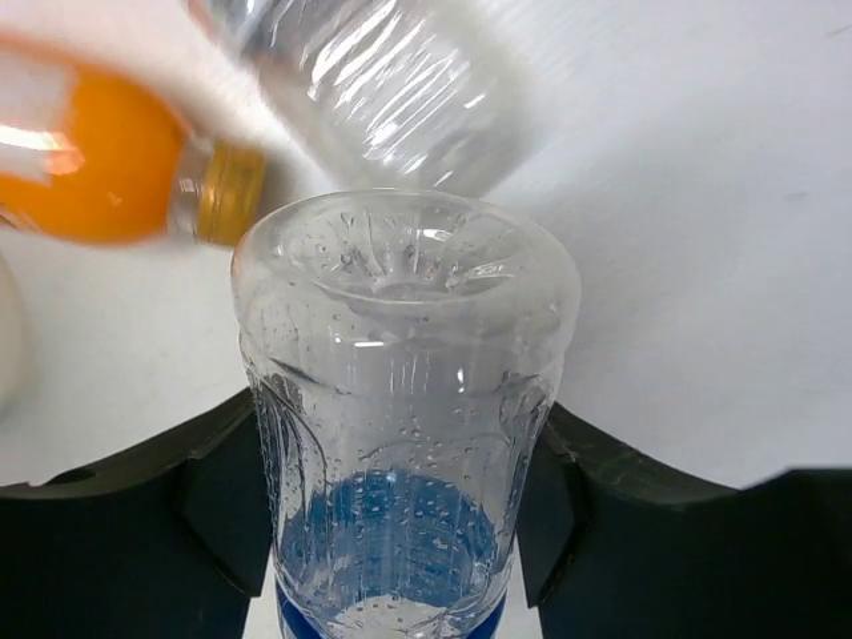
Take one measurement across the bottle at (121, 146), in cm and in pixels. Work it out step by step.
Real span: about 5.6 cm
Edges: (99, 244), (136, 85)
Span in pixels = sqrt((136 - 99)^2 + (244 - 85)^2) = 163 px
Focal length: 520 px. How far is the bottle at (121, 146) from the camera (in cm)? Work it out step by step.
Depth = focal length * real span / span in pixels = 520 * 5.6 / 163 = 17.9 cm
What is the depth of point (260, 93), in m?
0.209
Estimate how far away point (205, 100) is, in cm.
21.1
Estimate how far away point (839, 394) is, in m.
0.239
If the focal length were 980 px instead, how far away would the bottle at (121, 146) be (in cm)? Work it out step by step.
Depth = focal length * real span / span in pixels = 980 * 5.6 / 163 = 33.7 cm
